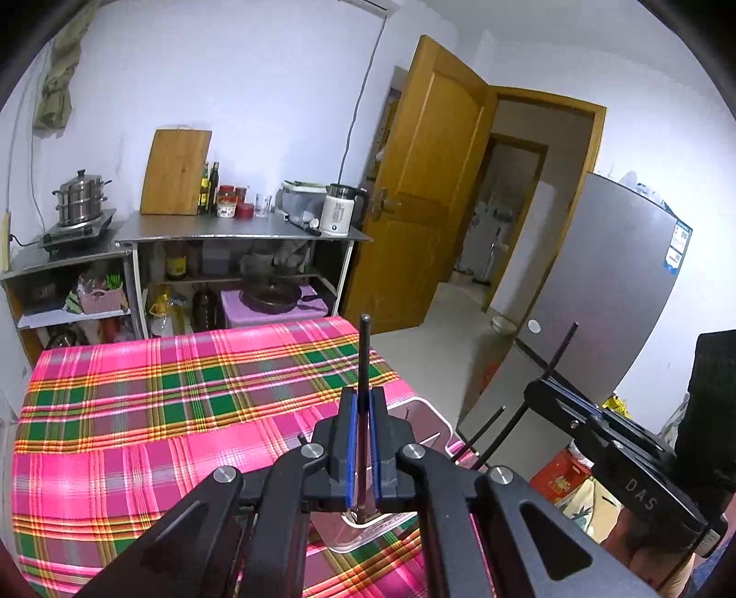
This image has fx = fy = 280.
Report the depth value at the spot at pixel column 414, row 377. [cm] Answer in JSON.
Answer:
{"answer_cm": 171.3}
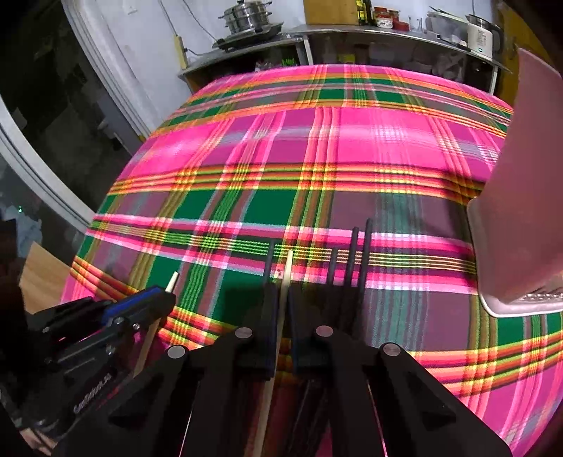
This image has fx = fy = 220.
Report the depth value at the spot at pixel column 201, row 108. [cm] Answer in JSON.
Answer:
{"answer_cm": 33.3}
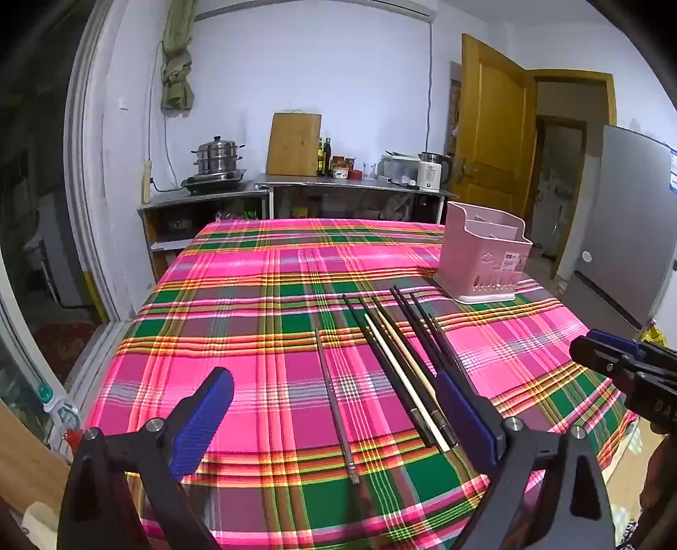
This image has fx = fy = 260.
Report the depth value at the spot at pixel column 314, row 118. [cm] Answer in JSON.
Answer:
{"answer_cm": 138.2}
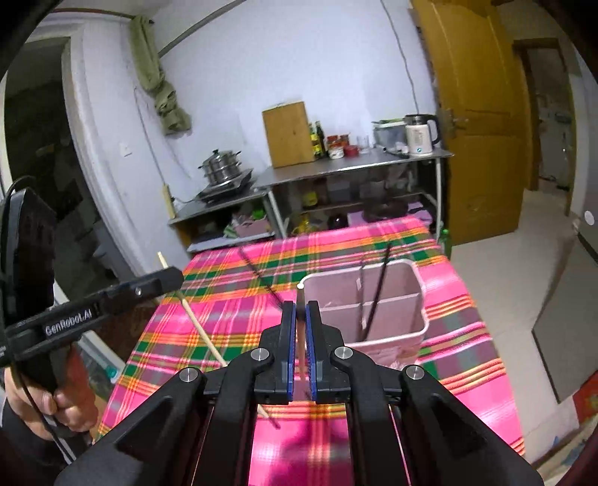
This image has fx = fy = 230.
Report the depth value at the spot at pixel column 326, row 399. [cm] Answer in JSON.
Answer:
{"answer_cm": 6.7}
